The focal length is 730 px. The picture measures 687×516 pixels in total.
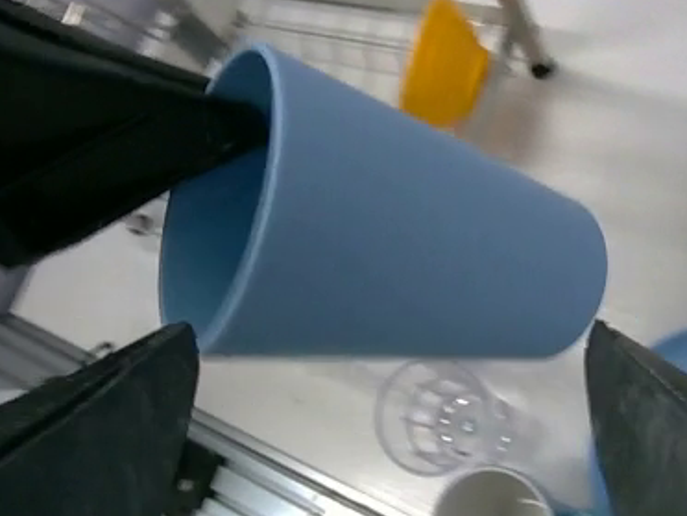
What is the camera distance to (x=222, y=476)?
0.67m

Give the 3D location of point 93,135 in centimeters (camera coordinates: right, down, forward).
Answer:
(-7.3, -3.6, 21.9)

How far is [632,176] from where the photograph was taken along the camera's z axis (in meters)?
0.58

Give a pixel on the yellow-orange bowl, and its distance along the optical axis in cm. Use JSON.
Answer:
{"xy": [445, 58], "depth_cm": 54.3}

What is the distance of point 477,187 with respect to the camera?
20.7cm

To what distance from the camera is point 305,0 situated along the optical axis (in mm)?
799

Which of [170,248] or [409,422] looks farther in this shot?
[409,422]

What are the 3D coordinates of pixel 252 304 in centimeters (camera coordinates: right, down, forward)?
(-2.1, 1.1, 17.4)

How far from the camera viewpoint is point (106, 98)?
21.4 centimetres

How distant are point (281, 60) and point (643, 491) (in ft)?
0.43

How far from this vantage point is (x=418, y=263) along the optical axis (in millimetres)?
191

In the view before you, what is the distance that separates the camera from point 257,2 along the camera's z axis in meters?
0.84

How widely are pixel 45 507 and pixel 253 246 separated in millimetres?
83

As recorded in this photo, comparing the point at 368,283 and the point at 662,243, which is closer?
the point at 368,283

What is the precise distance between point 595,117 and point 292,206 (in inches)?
20.04

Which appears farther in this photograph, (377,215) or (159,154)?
(159,154)

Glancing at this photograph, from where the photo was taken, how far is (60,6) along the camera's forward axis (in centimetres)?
85.8

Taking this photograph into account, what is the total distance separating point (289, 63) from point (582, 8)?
550mm
